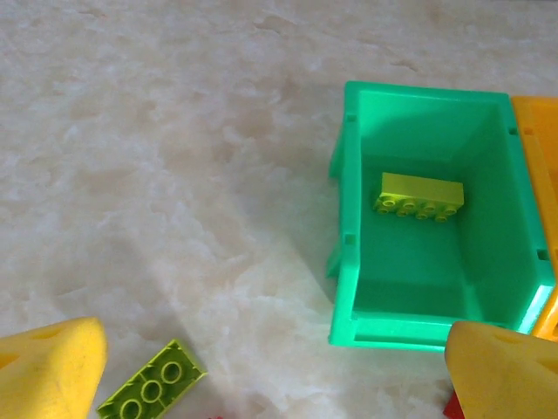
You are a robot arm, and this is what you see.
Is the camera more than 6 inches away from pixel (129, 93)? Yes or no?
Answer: yes
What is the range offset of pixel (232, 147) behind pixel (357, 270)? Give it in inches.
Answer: 5.0 inches
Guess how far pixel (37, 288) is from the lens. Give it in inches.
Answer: 10.6 inches
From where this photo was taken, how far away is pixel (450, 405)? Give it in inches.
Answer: 9.1 inches
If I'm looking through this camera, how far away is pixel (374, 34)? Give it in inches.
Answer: 15.2 inches
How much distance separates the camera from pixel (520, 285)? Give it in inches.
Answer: 8.1 inches
